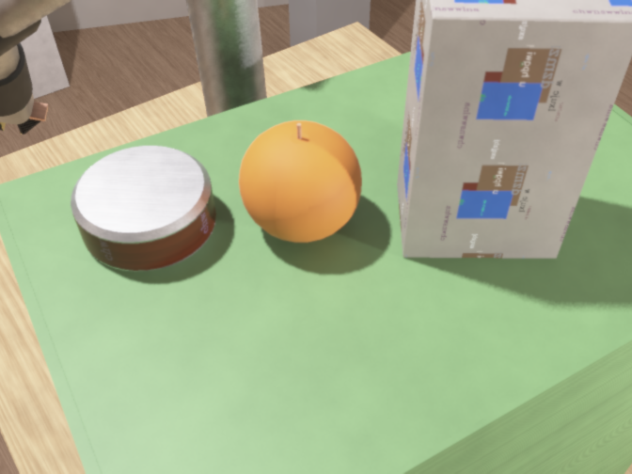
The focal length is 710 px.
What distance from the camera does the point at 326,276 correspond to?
17.23 inches

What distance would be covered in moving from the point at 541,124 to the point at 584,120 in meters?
0.022

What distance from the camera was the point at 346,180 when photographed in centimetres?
41.7

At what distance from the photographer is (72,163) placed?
1.670 feet

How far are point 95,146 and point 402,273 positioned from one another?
0.926 metres

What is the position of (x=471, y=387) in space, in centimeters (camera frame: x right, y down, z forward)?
(8.6, 8.3, 38.4)

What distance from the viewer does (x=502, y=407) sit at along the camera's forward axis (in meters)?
0.375

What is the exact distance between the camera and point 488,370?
39.1 centimetres

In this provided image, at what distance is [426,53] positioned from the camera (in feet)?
1.122

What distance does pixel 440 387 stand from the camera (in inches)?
15.11

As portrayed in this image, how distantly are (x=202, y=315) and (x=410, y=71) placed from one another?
18.8cm

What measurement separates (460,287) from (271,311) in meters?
0.116

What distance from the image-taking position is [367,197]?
0.483 metres

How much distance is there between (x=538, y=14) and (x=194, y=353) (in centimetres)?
25.3

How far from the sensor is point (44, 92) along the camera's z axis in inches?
103.00

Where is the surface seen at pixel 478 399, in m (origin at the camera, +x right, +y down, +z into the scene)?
(0.088, 0.088, 0.379)

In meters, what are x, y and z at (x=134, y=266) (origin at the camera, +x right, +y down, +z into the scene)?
(-0.110, 0.018, 0.433)
